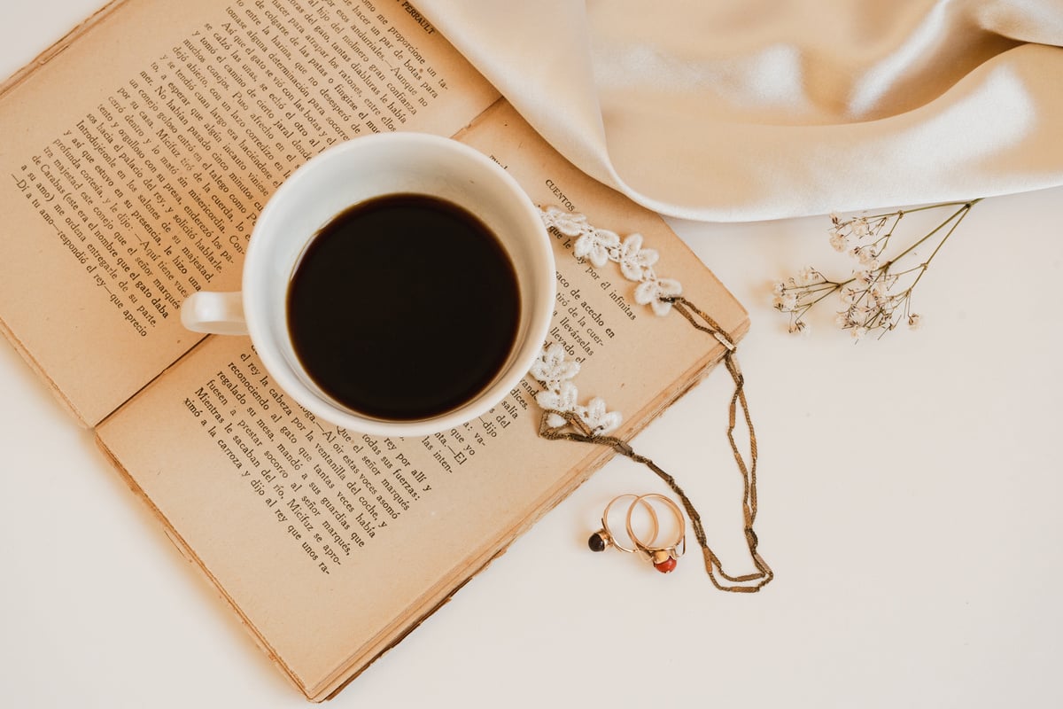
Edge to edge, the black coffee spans 7.0 centimeters.
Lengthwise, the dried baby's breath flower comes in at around 8.0 centimeters.
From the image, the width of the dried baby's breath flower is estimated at 4.8 centimeters.
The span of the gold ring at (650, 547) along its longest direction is 2.7 centimeters.
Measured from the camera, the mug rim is 33.0 centimeters away.
